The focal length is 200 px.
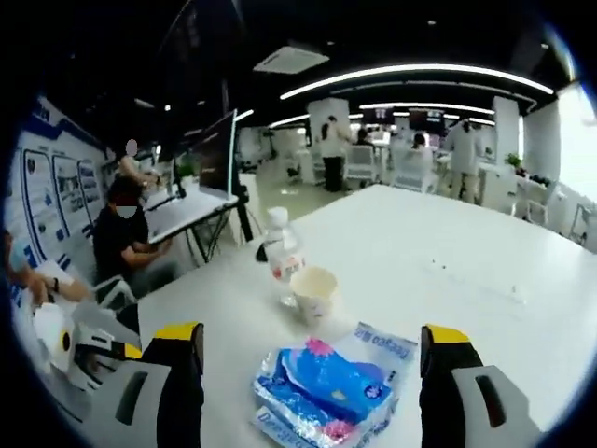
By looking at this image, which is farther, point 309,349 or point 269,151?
point 269,151

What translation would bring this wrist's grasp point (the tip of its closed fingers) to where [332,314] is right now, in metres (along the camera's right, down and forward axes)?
(0.026, 0.074, 0.166)

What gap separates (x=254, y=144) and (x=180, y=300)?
4736 mm

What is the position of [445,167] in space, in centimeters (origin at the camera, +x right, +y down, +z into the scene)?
(202.9, -97.2, 230.6)

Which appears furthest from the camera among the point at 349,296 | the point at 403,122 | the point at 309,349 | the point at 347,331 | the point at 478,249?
the point at 403,122

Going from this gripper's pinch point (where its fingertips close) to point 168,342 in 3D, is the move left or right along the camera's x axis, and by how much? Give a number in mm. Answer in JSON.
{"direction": "left", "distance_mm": 76}

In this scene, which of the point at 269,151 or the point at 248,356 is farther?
the point at 269,151

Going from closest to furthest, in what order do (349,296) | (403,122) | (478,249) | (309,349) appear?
(309,349)
(349,296)
(478,249)
(403,122)

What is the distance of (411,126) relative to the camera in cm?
255.5

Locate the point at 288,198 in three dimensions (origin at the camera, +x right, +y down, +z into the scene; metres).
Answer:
(-0.361, -0.621, 3.505)

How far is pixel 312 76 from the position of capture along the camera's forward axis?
3295 millimetres

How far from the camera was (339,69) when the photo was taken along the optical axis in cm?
296.6

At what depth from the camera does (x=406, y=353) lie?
20.6 cm

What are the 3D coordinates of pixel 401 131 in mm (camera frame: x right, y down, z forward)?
(1591, -1747, 2795)

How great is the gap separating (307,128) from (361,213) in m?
4.415

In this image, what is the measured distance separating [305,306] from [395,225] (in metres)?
0.445

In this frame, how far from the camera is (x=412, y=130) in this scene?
2.577 metres

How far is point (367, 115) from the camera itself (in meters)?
3.014

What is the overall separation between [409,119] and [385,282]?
128.59 inches

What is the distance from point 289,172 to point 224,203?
4.162 m

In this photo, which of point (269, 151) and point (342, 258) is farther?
point (269, 151)

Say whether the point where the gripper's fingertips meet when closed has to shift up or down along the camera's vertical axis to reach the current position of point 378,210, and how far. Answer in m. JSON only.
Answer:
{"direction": "up", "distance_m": 0.140}

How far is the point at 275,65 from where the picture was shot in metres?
2.279

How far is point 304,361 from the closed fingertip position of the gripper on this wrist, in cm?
11.6

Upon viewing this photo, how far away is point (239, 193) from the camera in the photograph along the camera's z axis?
620 millimetres

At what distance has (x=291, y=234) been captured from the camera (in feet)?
0.983

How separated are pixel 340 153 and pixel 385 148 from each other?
85.7cm
